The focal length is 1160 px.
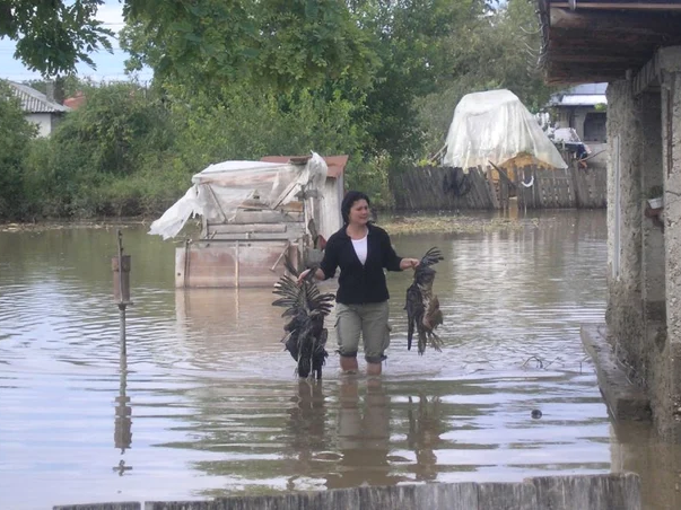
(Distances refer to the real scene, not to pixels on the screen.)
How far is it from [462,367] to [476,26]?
49.8 meters

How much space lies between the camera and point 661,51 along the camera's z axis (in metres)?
7.42

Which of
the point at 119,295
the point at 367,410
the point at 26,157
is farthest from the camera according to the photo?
the point at 26,157

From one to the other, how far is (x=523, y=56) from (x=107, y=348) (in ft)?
153

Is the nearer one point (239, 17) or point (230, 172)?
point (239, 17)

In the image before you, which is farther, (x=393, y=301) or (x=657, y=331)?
(x=393, y=301)

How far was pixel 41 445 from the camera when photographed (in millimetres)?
8066

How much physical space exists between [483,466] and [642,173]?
134 inches

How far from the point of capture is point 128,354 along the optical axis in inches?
475

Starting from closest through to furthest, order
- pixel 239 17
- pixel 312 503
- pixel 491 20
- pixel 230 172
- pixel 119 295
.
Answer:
pixel 312 503 → pixel 239 17 → pixel 119 295 → pixel 230 172 → pixel 491 20

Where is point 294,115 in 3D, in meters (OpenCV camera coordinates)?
(-1.24, -3.74, 31.28)

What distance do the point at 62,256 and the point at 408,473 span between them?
18.3 meters

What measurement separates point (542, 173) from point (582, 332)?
2839 cm

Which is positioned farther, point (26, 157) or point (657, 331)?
point (26, 157)

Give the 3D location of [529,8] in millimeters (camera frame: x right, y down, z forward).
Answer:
(9431, -12339, 58166)

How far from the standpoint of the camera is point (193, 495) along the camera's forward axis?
266 inches

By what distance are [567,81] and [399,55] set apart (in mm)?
27563

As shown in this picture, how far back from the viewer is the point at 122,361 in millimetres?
11019

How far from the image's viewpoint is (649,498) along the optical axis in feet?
21.6

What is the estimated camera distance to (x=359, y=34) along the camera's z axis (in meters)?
8.33

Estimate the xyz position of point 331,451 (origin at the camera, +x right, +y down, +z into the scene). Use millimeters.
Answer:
(-60, 1317, 7786)

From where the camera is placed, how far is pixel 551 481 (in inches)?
158

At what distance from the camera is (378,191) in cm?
3562
